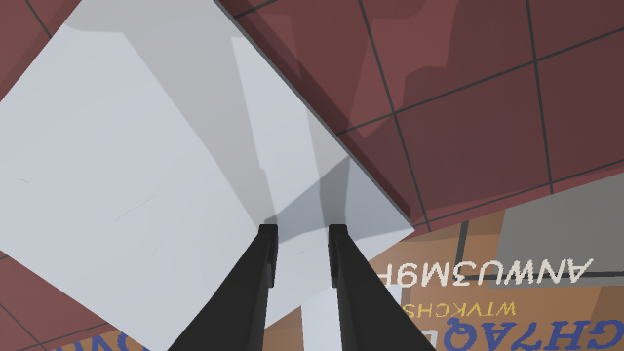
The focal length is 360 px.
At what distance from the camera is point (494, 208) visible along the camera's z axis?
120mm

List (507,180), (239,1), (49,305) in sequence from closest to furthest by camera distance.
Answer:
(239,1) → (507,180) → (49,305)

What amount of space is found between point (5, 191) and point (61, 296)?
0.049 metres

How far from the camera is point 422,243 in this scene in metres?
0.127

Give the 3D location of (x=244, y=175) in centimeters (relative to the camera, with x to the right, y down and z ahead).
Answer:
(-2.0, 0.0, 10.9)

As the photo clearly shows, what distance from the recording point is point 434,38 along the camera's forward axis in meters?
0.098

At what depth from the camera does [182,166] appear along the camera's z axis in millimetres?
108

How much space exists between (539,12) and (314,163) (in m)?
0.072

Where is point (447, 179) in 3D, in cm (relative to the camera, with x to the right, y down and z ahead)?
(4.3, 0.1, 11.6)

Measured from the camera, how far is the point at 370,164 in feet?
0.373

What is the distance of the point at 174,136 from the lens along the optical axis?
0.104 m

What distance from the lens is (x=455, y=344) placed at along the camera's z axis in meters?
0.148

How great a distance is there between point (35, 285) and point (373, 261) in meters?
0.126

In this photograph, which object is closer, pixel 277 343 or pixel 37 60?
pixel 37 60

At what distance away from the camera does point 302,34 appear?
98 mm

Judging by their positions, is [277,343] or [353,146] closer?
[353,146]
